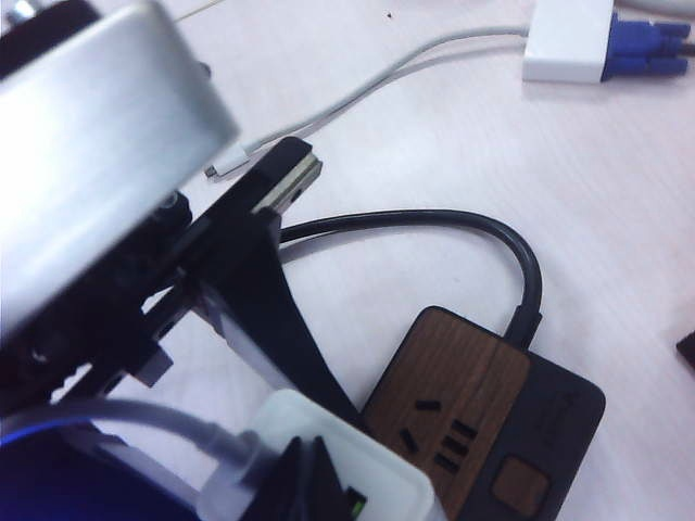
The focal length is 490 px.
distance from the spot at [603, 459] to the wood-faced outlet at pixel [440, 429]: 6.3 cm
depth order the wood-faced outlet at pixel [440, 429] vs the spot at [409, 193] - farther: the spot at [409, 193]
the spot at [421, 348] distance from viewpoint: 17.5 cm
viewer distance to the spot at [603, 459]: 17.7 cm
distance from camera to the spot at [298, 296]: 22.8 cm
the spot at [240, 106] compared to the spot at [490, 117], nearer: the spot at [490, 117]
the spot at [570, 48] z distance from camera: 23.4 cm
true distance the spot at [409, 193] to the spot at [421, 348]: 8.7 cm
